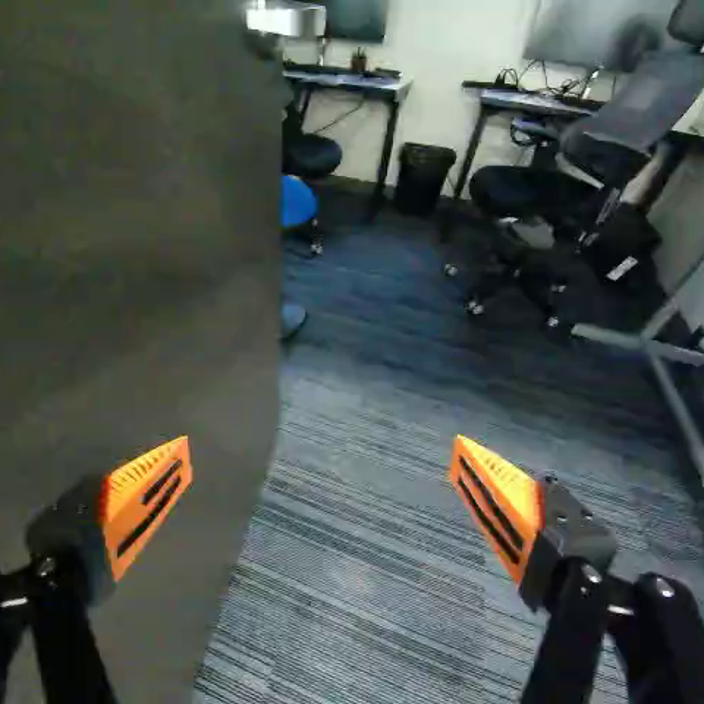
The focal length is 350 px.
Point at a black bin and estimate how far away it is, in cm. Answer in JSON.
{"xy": [423, 176], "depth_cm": 238.7}
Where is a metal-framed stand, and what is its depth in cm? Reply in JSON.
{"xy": [666, 354], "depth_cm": 146.6}
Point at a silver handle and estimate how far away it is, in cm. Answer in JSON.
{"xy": [286, 19], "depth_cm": 34.8}
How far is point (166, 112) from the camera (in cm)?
26.5
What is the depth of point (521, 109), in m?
1.819
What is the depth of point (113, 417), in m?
0.282
